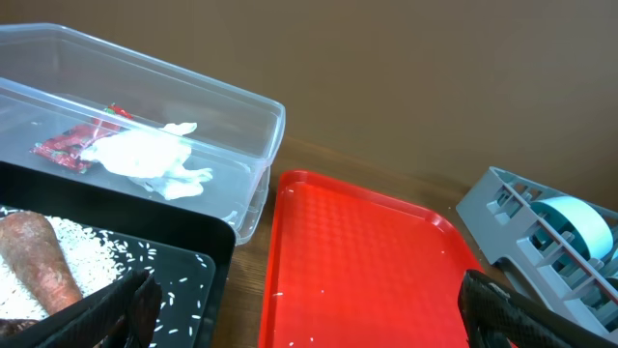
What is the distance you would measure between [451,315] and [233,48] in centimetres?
51.1

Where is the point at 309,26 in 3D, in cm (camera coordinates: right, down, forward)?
(0.0, -24.7, 52.0)

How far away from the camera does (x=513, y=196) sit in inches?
19.38

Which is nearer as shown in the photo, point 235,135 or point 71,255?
point 71,255

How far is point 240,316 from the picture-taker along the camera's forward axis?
26.8 cm

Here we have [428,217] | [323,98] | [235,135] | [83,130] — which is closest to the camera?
[83,130]

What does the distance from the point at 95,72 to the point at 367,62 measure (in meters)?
0.416

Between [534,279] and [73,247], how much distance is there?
0.520 m

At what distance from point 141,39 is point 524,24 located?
25.49 inches

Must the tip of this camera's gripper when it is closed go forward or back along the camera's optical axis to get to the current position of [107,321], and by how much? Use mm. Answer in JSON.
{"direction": "back", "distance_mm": 23}

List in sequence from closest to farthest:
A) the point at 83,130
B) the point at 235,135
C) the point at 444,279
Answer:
the point at 83,130, the point at 444,279, the point at 235,135

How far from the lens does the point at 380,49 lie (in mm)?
539

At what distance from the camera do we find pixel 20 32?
1.149 feet

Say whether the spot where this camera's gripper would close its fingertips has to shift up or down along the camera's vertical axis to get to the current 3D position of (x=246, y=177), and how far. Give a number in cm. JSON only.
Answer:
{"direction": "up", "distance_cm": 3.1}

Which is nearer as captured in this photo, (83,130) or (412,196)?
(83,130)

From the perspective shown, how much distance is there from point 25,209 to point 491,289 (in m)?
0.357

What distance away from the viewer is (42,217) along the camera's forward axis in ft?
0.782

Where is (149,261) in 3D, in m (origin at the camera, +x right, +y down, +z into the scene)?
(-0.142, 0.076, 0.276)

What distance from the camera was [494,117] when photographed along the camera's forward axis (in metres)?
0.601

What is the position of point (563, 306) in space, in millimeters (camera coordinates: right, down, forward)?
(297, 154, 363)

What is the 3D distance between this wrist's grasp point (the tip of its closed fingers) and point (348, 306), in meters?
0.241

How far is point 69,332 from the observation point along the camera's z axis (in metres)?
0.062

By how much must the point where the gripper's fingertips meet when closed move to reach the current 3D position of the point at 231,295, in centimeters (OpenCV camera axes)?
(-6.9, 7.4, 18.6)

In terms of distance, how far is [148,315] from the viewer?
90 mm

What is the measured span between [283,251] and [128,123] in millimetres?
196

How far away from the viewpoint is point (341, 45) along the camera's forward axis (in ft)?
1.759

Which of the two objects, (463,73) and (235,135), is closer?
(235,135)
